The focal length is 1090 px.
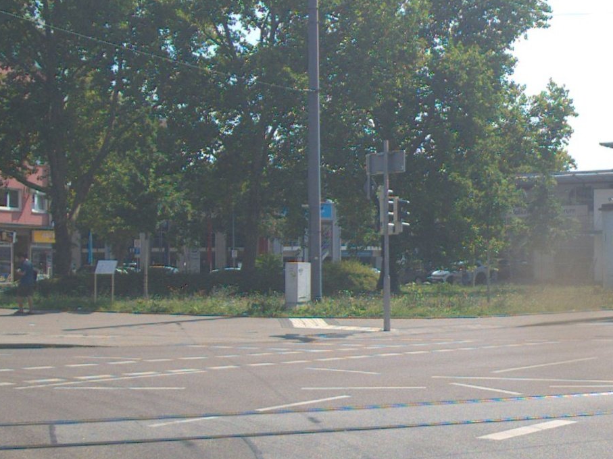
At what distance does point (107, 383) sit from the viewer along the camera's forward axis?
14.1m

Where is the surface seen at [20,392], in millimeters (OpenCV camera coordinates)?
(-3308, 1820, 13232)

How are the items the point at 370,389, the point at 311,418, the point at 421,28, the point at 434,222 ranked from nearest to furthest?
the point at 311,418 → the point at 370,389 → the point at 421,28 → the point at 434,222

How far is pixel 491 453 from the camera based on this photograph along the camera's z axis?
8.49m

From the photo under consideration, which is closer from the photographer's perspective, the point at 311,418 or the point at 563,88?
the point at 311,418

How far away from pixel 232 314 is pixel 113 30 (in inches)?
540

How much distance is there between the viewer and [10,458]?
893 cm

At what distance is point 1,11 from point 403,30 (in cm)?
1537

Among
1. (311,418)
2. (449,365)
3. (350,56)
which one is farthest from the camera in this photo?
(350,56)

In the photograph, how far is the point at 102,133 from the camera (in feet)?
172

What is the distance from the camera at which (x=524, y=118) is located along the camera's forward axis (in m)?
50.9

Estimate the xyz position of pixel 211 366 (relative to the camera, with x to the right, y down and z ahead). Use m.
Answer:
(-1.37, 1.92, 16.27)

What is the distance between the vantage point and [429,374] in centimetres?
1451

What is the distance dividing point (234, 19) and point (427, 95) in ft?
32.1

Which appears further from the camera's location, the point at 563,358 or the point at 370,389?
the point at 563,358

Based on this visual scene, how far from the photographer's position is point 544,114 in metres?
52.7

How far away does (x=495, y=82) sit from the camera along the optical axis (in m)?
55.5

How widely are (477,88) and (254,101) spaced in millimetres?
10531

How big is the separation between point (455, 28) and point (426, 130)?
678 centimetres

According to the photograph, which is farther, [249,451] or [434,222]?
[434,222]

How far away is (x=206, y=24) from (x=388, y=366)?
104ft

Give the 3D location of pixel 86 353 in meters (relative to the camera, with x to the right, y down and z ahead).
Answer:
(-3.75, 2.05, 19.43)

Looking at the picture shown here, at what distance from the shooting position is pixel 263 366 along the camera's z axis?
1611 centimetres
